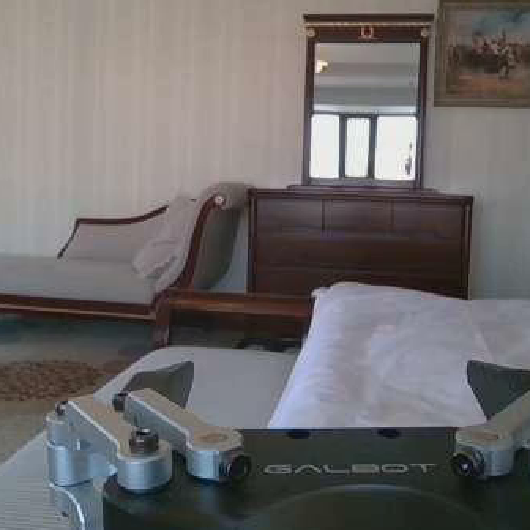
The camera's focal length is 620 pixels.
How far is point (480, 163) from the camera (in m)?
3.557
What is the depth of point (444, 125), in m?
3.568
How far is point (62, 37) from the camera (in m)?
3.827
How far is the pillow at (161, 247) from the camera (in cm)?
336.1
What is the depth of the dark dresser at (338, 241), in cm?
317.9
